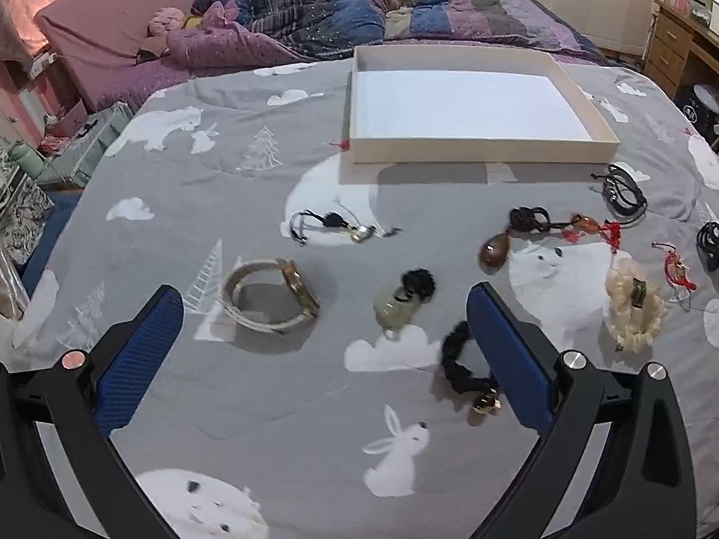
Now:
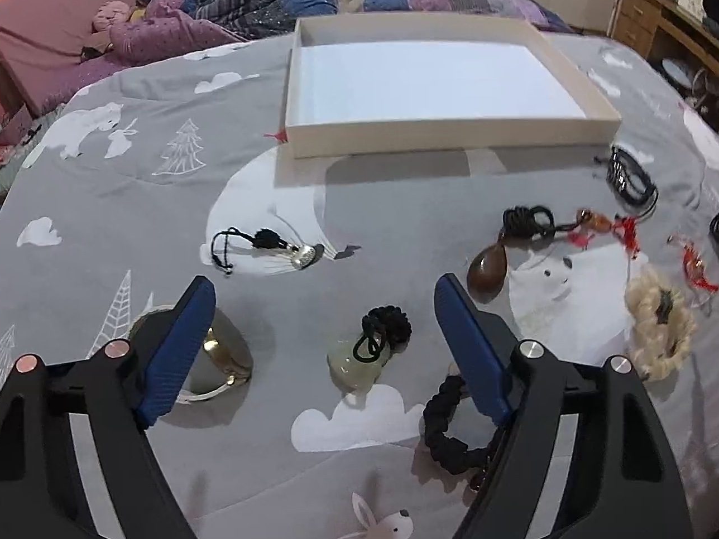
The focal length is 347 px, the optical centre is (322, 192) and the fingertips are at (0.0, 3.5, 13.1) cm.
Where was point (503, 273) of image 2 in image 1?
[506, 255]
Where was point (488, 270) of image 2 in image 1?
[495, 252]
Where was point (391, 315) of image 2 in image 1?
[421, 275]
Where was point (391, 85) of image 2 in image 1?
[432, 108]
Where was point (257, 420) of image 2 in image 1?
[320, 346]
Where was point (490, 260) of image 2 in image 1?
[497, 245]
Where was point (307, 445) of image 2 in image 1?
[355, 366]
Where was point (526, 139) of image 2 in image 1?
[537, 156]
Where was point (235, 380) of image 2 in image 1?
[308, 314]
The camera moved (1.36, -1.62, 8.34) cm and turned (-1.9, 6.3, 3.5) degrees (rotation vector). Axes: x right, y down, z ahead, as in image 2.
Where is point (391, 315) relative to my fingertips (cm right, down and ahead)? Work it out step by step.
Same point in image 1: (421, 275)
Lens distortion: small
With the camera's turn undone = (421, 275) rotated by (1.9, -6.3, -3.5) degrees = (385, 256)
Shift in y = 256 - 315 = -59 px
Pixels from centre = 256 - 192 = 64 px
Depth = (focal length * move down - pixels from centre * move ahead) / shift = (347 * (-1.62) - 64 * 8.34) / (-59) = (-562.14 - 533.76) / (-59) = -1095.9 / (-59) = 18.6 cm
Right of the camera ~ 3.9 cm
Down from the camera ~ 7.0 cm
From the fingertips = (right, down, depth) - fingertips = (3.9, 7.0, 18.6) - (0.0, 3.5, 13.1) = (3.9, 3.5, 5.5) cm
Would closing now pinch that exact spot? no
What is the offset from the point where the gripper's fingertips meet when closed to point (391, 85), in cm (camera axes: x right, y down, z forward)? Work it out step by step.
Same point in image 1: (432, 108)
Lens distortion: small
With the camera's turn undone = (432, 108) rotated by (1.9, -6.3, -3.5) degrees = (387, 93)
Shift in y = 93 - 85 = 8 px, too small to triangulate
Estimated depth ~ 34.4 cm
Right of the camera ~ 7.2 cm
Down from the camera ~ -11.2 cm
From the fingertips = (right, down, depth) - fingertips = (7.2, -11.2, 34.4) - (0.0, 3.5, 13.1) = (7.2, -14.7, 21.3) cm
Would closing now pinch that exact spot? no
